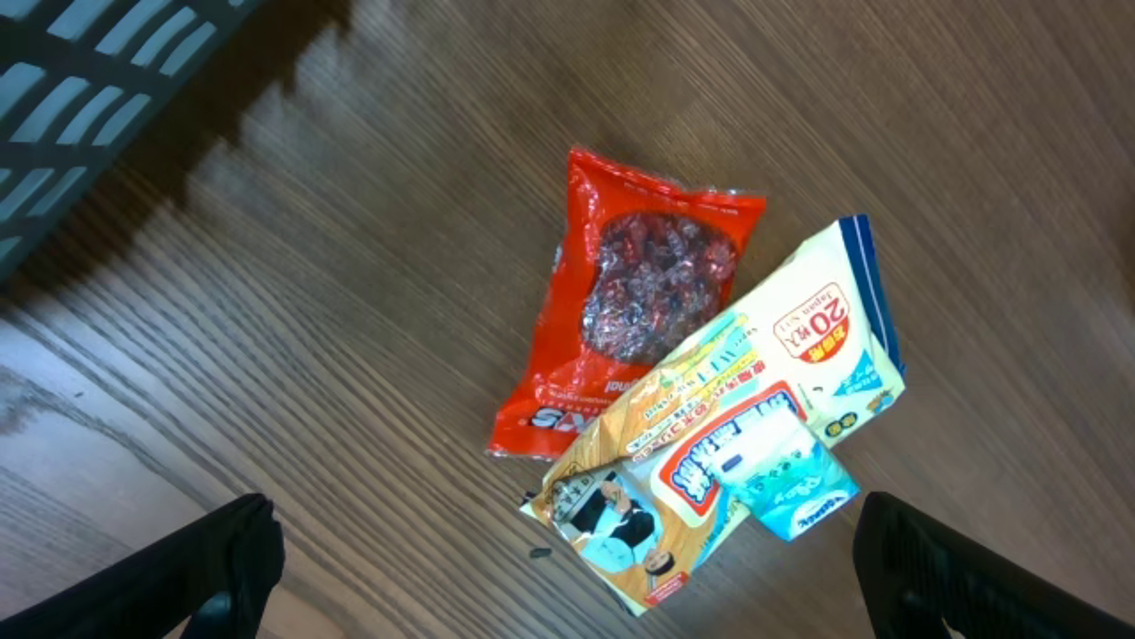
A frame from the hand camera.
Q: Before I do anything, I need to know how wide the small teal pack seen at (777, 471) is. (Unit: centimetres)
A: approx. 5.1 centimetres
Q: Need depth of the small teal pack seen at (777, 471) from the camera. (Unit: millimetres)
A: approx. 295 millimetres
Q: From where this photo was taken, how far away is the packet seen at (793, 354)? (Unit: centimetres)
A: approx. 28.4 centimetres
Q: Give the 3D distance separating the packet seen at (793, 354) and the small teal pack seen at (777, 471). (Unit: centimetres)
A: approx. 6.2 centimetres
